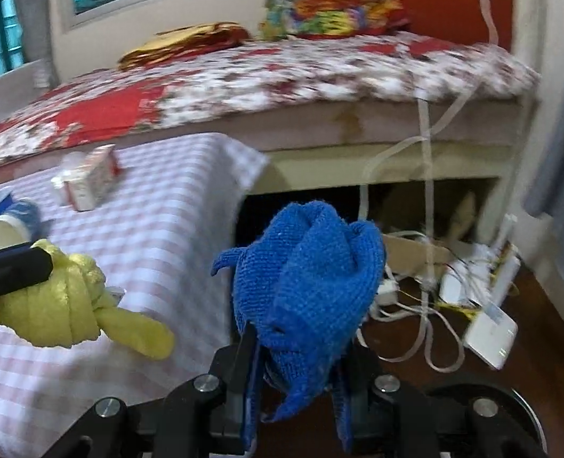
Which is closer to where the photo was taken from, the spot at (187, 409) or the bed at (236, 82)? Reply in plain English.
Between the spot at (187, 409) and the bed at (236, 82), the one closer to the camera is the spot at (187, 409).

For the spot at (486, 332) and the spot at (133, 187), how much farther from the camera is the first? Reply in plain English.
The distance from the camera to the spot at (486, 332) exceeds that to the spot at (133, 187) by 16.9 cm.

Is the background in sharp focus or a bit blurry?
A bit blurry

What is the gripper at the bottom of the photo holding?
A bunched blue cloth

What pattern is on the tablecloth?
Checked

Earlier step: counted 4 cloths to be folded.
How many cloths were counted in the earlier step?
4 cloths

